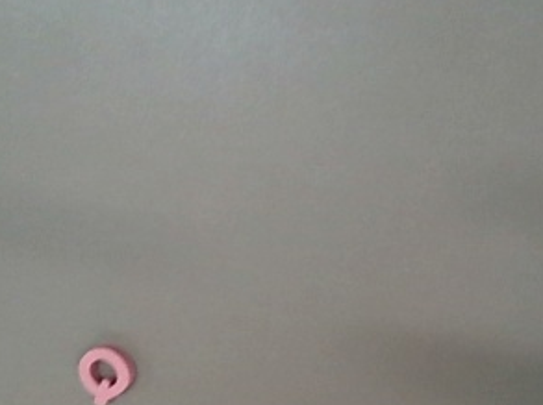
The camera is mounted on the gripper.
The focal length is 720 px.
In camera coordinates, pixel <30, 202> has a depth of 16.9 in.
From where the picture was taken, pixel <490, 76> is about 14.3 in away.
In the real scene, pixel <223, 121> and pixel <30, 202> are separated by 5.1 in, point to point.
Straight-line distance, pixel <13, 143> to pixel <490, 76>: 10.5 in.
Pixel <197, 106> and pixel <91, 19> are 2.9 in apart.
